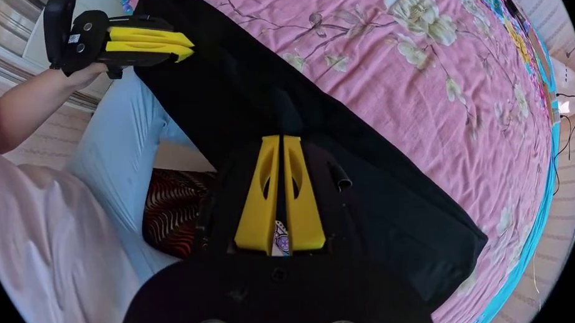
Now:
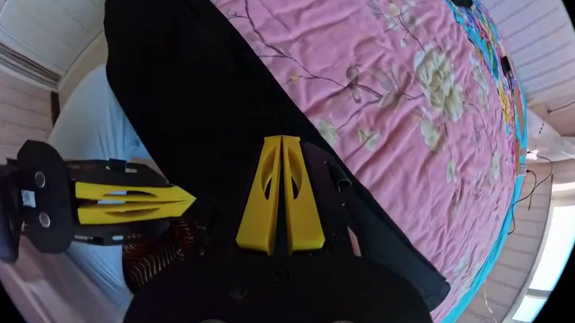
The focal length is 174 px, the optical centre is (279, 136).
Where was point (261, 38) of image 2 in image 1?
[239, 13]
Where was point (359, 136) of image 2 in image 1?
[327, 61]
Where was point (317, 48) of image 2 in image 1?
[282, 8]
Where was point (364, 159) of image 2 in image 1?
[336, 79]
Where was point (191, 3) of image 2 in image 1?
[191, 5]
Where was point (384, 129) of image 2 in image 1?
[354, 53]
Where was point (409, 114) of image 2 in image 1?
[382, 39]
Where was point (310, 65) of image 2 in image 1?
[277, 20]
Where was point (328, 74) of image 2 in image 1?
[292, 23]
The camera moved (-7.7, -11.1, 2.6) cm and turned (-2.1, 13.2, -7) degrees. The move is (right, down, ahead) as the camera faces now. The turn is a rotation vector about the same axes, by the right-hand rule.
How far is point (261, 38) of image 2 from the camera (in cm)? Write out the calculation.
Match in image 1: (239, 13)
Lens distortion: too large to triangulate
Depth: about 20.8 cm
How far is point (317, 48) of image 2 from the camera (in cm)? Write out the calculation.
Match in image 1: (282, 8)
Lens distortion: too large to triangulate
Depth: about 21.9 cm
